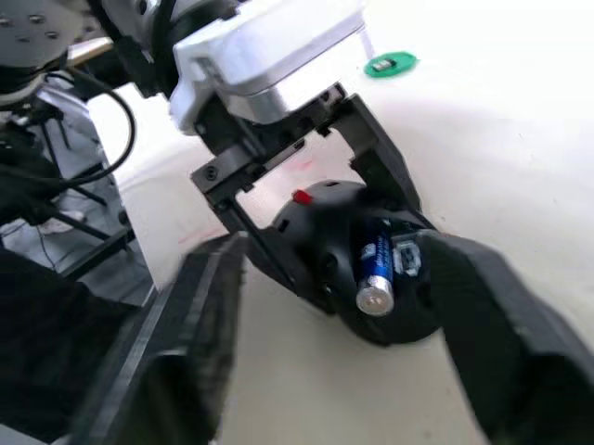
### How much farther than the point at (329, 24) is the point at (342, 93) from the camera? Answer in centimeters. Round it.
7 cm

